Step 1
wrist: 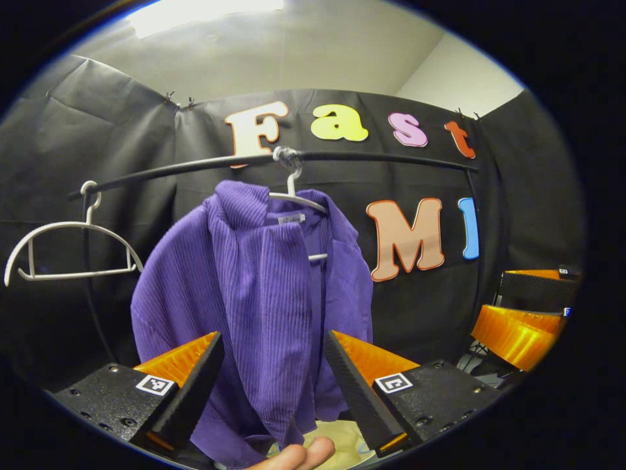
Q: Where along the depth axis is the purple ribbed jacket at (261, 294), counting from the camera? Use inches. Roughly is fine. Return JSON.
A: {"answer_in": 6}
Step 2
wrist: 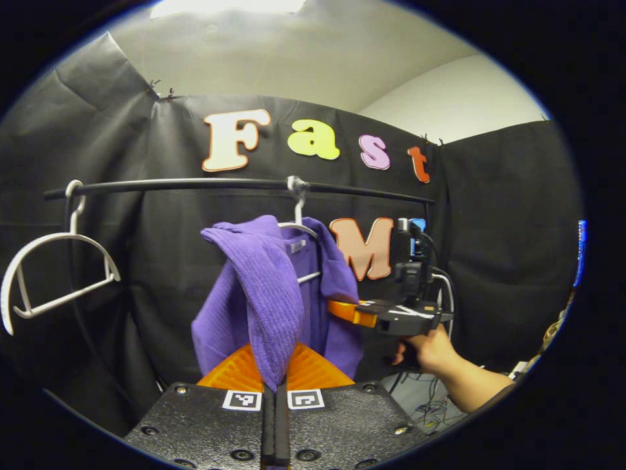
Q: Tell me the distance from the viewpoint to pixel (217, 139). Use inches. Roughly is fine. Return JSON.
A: {"answer_in": 26}
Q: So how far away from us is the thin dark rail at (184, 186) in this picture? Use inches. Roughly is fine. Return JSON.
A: {"answer_in": 10}
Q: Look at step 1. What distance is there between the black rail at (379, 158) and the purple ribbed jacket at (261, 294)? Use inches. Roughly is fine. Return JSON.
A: {"answer_in": 12}
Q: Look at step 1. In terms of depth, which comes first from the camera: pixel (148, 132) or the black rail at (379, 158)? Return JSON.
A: {"answer": "black rail at (379, 158)"}
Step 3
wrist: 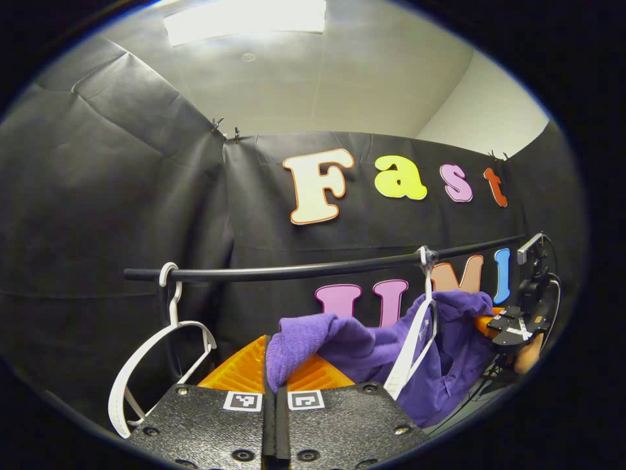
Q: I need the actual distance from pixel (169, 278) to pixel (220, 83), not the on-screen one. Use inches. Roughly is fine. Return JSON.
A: {"answer_in": 82}
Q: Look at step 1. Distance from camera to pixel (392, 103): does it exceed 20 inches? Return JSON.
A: {"answer": true}
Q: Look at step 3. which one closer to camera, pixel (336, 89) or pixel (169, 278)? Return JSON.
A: {"answer": "pixel (169, 278)"}
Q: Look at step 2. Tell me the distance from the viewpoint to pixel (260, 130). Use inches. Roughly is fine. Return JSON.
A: {"answer_in": 29}
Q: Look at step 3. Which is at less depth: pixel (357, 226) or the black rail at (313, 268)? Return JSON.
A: {"answer": "black rail at (313, 268)"}
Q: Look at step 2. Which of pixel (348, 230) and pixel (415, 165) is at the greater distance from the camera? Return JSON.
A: {"answer": "pixel (415, 165)"}
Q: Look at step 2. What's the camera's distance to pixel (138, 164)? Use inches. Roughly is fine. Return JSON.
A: {"answer_in": 19}
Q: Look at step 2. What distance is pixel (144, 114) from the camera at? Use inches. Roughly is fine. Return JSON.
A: {"answer_in": 19}
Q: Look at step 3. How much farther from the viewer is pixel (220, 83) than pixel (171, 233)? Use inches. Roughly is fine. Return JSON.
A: {"answer_in": 35}
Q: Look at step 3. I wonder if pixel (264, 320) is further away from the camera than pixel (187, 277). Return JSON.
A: {"answer": true}
